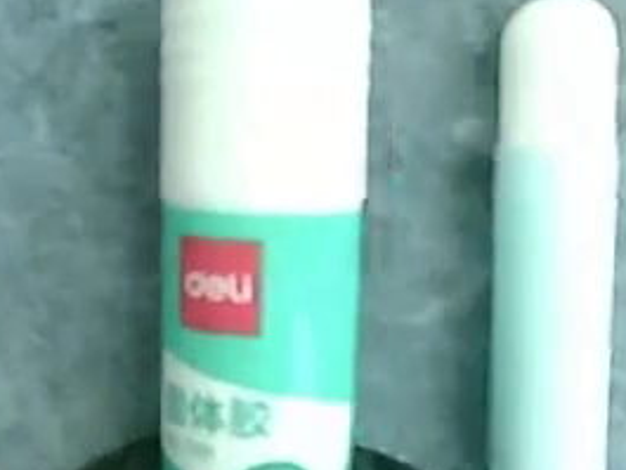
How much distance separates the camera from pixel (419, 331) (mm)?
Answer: 120mm
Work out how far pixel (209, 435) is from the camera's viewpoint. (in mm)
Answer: 111mm
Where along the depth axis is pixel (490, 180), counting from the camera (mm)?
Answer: 117mm
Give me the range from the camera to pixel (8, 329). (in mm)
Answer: 118mm
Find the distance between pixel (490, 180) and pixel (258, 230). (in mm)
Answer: 28mm
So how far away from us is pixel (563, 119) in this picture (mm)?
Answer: 112mm
